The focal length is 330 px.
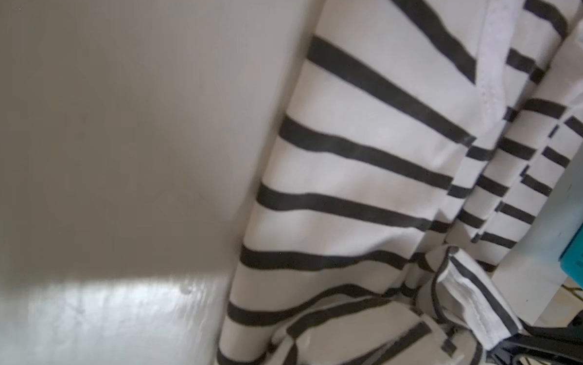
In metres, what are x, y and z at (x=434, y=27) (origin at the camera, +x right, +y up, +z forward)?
(0.037, 0.037, 0.085)

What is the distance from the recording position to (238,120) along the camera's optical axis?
0.257 ft

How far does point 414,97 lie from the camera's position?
3.77 inches

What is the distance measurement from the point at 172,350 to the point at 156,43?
0.272 feet

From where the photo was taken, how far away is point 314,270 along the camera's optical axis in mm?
110

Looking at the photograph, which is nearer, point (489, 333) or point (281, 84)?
point (281, 84)

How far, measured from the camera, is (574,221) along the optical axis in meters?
0.360

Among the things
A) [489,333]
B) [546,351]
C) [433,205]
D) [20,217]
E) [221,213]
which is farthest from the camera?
[546,351]

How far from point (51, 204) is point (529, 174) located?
20.8cm

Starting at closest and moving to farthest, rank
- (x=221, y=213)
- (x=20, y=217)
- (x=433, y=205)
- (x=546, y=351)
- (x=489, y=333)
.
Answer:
(x=20, y=217) < (x=221, y=213) < (x=433, y=205) < (x=489, y=333) < (x=546, y=351)

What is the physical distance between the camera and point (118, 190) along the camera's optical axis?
0.070 meters

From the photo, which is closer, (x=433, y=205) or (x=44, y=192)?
(x=44, y=192)

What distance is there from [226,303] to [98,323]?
0.036m

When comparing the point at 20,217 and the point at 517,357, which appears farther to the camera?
the point at 517,357

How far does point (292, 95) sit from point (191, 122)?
0.026 m

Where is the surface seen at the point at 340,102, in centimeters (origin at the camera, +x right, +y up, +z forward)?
(1.3, 1.9, 8.5)

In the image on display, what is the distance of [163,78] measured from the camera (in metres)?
0.066

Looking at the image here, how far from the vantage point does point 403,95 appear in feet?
0.306

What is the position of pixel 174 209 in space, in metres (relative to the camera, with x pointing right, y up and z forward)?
(-0.029, -0.006, 0.079)

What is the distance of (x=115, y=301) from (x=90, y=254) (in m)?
0.016

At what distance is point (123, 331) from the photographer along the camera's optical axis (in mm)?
86

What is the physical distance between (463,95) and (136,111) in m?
0.095

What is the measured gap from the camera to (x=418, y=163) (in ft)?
0.376
